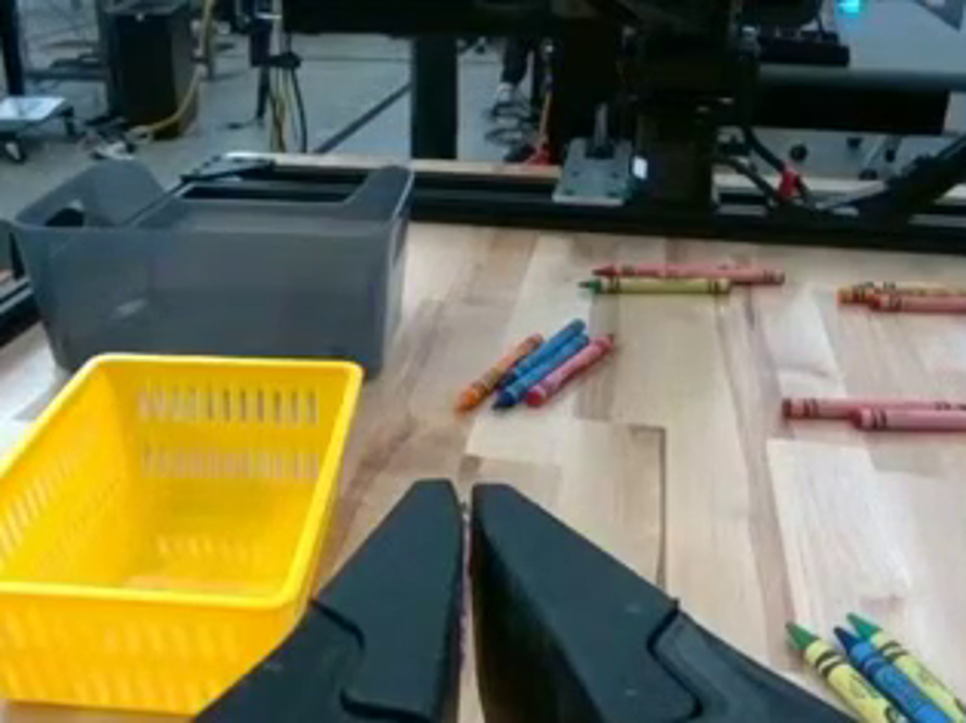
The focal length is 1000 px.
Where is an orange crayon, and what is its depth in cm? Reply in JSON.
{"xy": [486, 384], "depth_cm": 49.7}
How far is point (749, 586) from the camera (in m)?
0.358
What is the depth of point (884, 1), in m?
1.374
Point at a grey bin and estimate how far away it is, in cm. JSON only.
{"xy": [167, 271], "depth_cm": 48.8}
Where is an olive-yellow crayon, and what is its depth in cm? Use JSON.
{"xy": [854, 684], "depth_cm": 30.6}
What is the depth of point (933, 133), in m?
0.946
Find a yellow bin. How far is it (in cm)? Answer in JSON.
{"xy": [222, 448], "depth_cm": 41.2}
